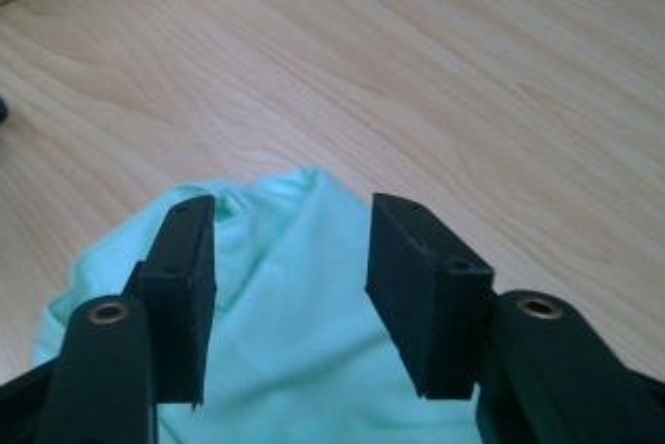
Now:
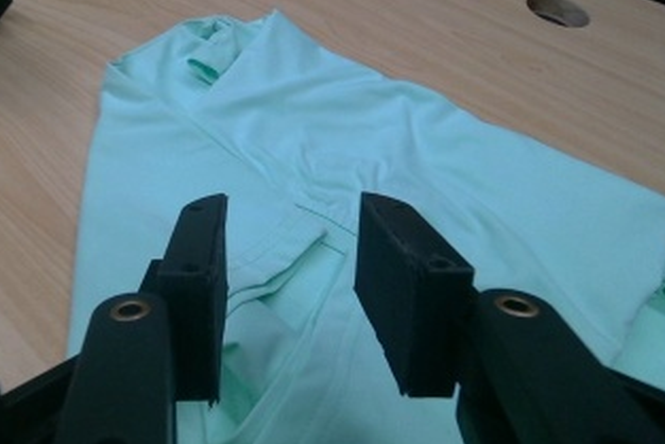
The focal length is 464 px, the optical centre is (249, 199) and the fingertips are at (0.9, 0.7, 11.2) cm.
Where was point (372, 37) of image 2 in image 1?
[526, 183]
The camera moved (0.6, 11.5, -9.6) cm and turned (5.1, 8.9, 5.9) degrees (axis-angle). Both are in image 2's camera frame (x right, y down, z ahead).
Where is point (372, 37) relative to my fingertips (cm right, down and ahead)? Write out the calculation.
In image 1: (526, 183)
Lens distortion: small
With the camera's turn undone = (526, 183) rotated by (-5.1, -8.9, -5.9) degrees = (435, 201)
Parallax in y = 201 − 37 = 164 px
Pixels from centre = 201 − 199 = 2 px
Depth = (focal length × move down − pixels from centre × move ahead) / parallax = (464 × 11.5 − 2 × (-9.6)) / 164 = (5336 − (-19.2)) / 164 = 5355.2 / 164 = 32.7 cm
Right of the camera = (x − centre x) × depth / focal length = (372 − 249) × 32.7 / 464 = 8.7 cm
Down from the camera = (y − centre y) × depth / focal length = (37 − 199) × 32.7 / 464 = -11.4 cm
Offset = (right, down, depth) − fingertips = (8.7, -11.4, 32.7) − (0.9, 0.7, 11.2) = (7.8, -12.1, 21.5) cm
Between the fingers? no
